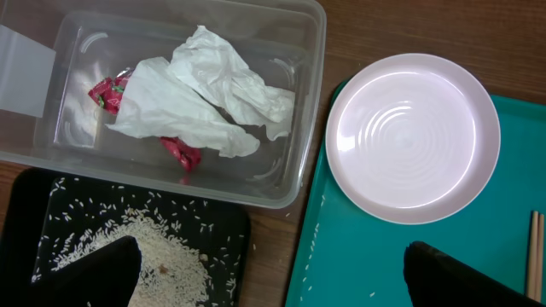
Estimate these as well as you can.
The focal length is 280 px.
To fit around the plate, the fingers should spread 18.7 cm.
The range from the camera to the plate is 32.2 cm.
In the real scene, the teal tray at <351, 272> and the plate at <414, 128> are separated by 18.3 cm, point to point.
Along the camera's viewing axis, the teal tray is 32.1 cm out.
